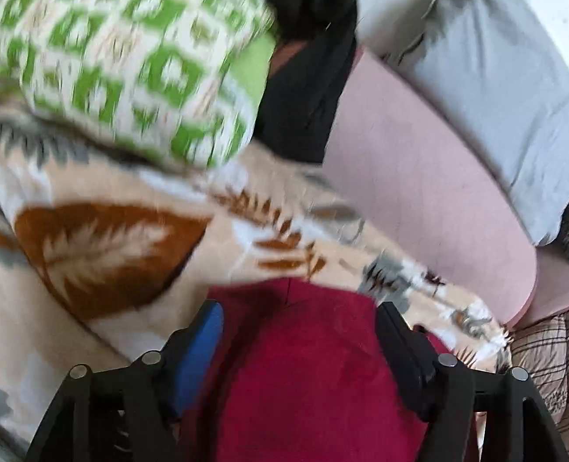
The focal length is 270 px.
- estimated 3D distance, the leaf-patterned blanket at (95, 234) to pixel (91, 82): 11.5 centimeters.
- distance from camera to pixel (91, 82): 13.4 centimeters.
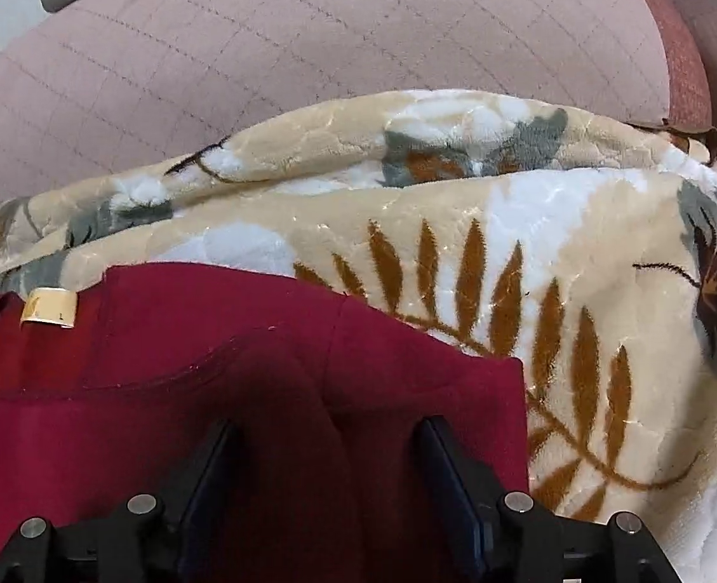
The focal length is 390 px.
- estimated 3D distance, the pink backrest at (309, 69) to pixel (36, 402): 22.3 centimeters.
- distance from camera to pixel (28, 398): 11.1 centimeters.
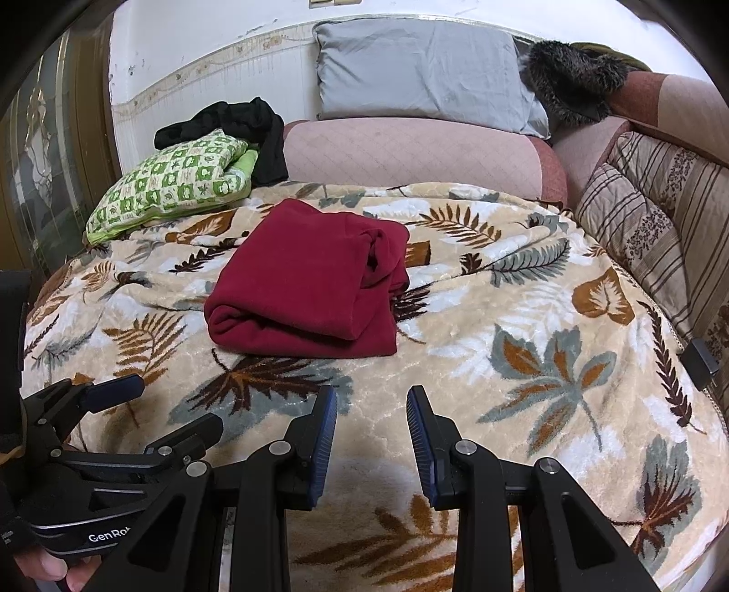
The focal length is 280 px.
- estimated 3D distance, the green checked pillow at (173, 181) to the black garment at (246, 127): 24.5 centimeters.
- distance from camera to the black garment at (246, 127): 55.1 centimeters.
